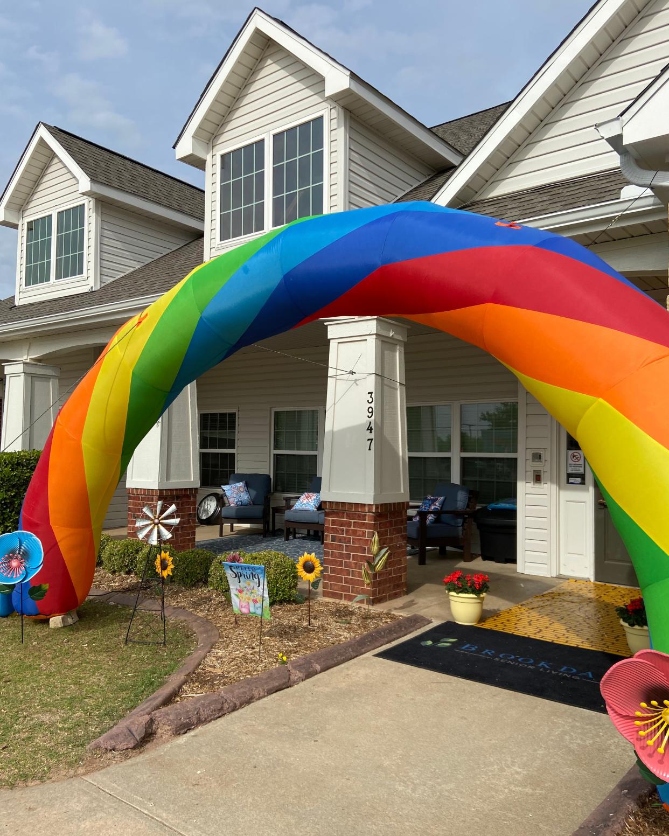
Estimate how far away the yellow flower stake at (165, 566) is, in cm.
576.2
